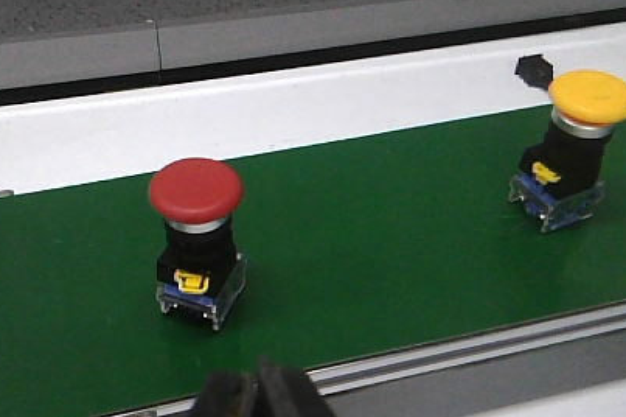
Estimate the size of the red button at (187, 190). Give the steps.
Physical span ≈ 3.7 cm
Opposite edges: (149, 190), (243, 190)
Span in the image = 243 - 149 = 94 px
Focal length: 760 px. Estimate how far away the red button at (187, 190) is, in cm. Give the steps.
Depth = focal length × physical span / span in the image = 760 × 3.7 / 94 = 29.9 cm
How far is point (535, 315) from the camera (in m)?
0.357
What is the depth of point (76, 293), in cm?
36.7
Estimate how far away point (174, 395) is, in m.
0.328
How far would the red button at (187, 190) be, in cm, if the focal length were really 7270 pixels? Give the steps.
Depth = focal length × physical span / span in the image = 7270 × 3.7 / 94 = 286.2 cm
